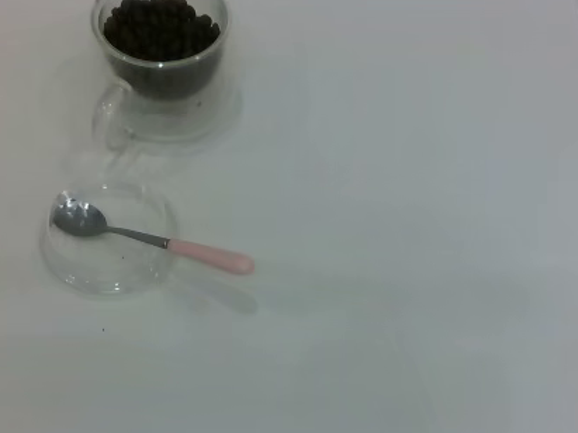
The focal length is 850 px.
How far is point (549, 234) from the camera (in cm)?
55.8
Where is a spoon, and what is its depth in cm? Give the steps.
Location: (78, 218)
Opposite edges: (55, 208), (240, 274)
Size in pixels = √((240 − 55)² + (274 − 208)²) = 196 px
Actual size ≈ 12.9 cm
Depth = focal length × actual size / size in pixels = 850 × 12.9 / 196 = 55.9 cm
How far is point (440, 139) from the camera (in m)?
0.59
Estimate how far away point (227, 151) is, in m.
0.58
